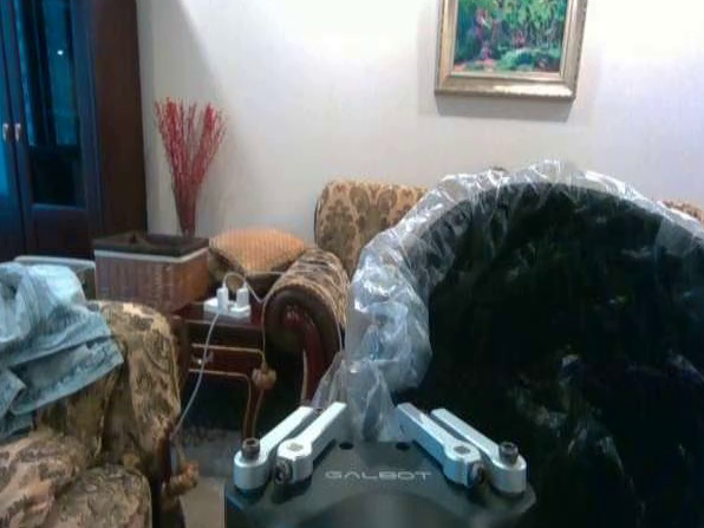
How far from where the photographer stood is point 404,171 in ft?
7.71

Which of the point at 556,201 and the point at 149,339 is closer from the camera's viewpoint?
the point at 556,201

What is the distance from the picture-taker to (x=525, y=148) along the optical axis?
229.6 centimetres

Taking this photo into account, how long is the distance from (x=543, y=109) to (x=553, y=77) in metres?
0.14

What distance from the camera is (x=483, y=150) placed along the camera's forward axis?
2.31 metres

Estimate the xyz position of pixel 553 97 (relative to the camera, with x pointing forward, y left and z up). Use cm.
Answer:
(223.9, -116.9, 72.7)

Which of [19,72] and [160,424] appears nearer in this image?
[160,424]

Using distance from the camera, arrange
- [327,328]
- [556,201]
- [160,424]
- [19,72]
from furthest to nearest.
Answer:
[19,72] → [327,328] → [160,424] → [556,201]

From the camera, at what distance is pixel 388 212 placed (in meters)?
2.08

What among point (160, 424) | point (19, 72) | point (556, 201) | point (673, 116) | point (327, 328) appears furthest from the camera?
point (673, 116)

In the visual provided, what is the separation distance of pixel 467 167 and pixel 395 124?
1.550ft

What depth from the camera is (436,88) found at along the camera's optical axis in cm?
226.3

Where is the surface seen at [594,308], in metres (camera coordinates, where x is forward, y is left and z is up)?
(0.244, -0.154, -0.021)

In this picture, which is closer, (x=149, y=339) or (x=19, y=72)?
(x=149, y=339)

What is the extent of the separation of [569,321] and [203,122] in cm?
239.6

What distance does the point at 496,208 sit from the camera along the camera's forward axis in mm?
226

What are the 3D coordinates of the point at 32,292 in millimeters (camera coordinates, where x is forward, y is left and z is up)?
(932, 797, -53)

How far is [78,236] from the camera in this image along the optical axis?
2.08 meters

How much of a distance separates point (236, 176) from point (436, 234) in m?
2.36

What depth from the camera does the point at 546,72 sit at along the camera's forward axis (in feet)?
7.32

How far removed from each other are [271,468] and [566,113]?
258.8 cm

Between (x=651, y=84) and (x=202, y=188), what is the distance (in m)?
2.70

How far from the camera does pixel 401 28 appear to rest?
7.358 feet
